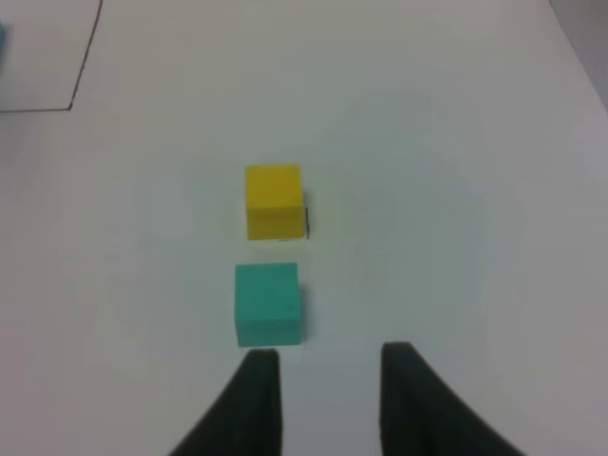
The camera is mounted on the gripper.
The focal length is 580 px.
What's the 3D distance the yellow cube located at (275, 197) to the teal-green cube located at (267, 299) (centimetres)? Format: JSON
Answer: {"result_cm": 8.2}
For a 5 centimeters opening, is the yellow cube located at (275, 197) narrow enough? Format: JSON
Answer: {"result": true}
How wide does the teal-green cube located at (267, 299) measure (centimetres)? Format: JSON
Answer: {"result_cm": 4.0}
